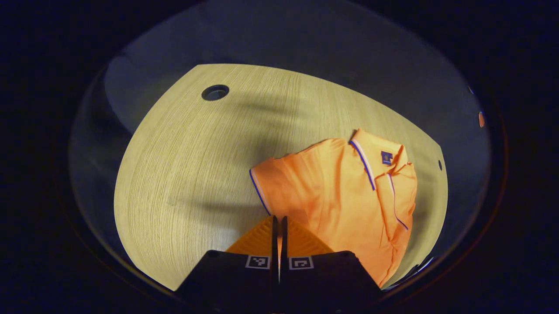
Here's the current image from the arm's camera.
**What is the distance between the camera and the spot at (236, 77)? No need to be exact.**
I'd say 0.26 m.

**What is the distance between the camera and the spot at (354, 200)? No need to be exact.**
I'd say 0.18 m.

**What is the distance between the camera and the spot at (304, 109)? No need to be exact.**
I'd say 0.24 m.

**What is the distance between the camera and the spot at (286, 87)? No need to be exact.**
I'd say 0.26 m.

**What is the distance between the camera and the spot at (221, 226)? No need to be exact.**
I'd say 0.15 m.

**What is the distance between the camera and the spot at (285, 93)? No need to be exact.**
I'd say 0.25 m.

